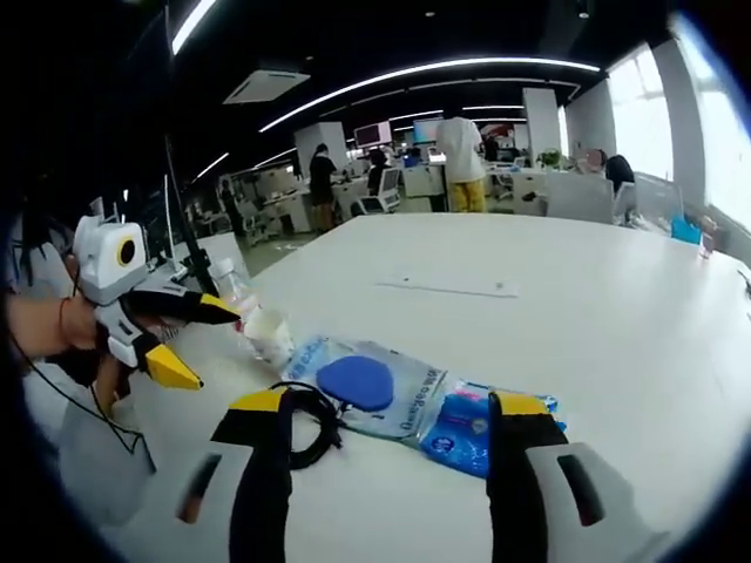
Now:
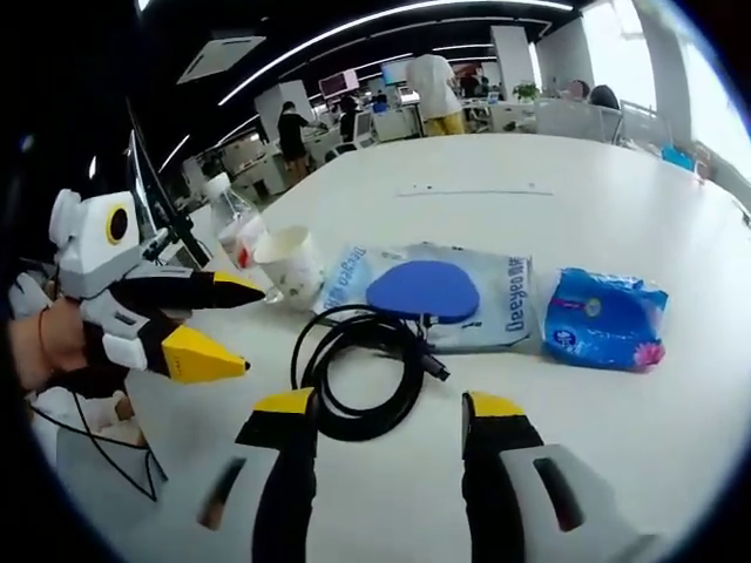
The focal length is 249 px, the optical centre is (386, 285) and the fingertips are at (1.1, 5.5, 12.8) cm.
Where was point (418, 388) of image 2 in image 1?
[324, 448]
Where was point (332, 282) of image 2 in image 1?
[297, 359]
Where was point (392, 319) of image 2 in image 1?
[324, 398]
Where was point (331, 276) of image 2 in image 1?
[298, 353]
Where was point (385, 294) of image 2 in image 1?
[329, 378]
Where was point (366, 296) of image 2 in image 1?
[316, 375]
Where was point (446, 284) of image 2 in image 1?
[373, 380]
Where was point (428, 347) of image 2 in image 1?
[341, 424]
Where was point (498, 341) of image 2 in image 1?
[390, 433]
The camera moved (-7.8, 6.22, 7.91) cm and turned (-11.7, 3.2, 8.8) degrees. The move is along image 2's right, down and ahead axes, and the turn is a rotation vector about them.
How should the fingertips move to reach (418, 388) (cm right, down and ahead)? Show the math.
Same point in image 1: (324, 448)
Lens distortion: too large to triangulate
Depth: about 16.6 cm
Right of the camera: about 2.3 cm
Down from the camera: about 7.4 cm
From the fingertips = (right, down, depth) - fingertips = (2.3, 7.4, 16.6) - (1.1, 5.5, 12.8) = (1.2, 1.9, 3.8) cm
Is that point where the fingertips would close? no
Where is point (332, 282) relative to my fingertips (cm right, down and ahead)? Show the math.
Same point in image 1: (297, 359)
Lens distortion: too large to triangulate
Depth: about 26.7 cm
Right of the camera = (x - centre x) * depth / focal length = (332 - 386) * 26.7 / 249 = -5.8 cm
Down from the camera = (y - centre y) * depth / focal length = (282 - 285) * 26.7 / 249 = -0.3 cm
From the fingertips = (right, down, depth) - fingertips = (-5.8, -0.3, 26.7) - (1.1, 5.5, 12.8) = (-6.9, -5.8, 13.9) cm
Is that point where the fingertips would close? no
